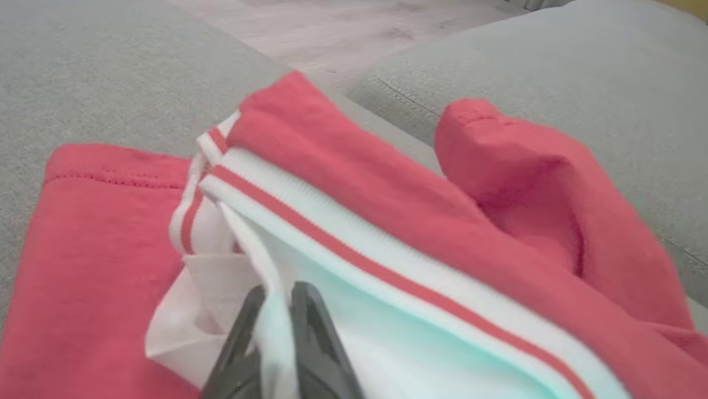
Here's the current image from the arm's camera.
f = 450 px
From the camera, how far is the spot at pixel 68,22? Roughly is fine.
Approx. 0.31 metres.

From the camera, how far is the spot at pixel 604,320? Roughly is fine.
Approx. 0.11 metres.

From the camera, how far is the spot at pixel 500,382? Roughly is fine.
Approx. 0.09 metres.

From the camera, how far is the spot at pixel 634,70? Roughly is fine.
Approx. 0.77 metres.

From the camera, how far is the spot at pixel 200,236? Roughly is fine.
Approx. 0.12 metres.

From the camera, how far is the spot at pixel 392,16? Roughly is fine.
Approx. 2.18 metres.

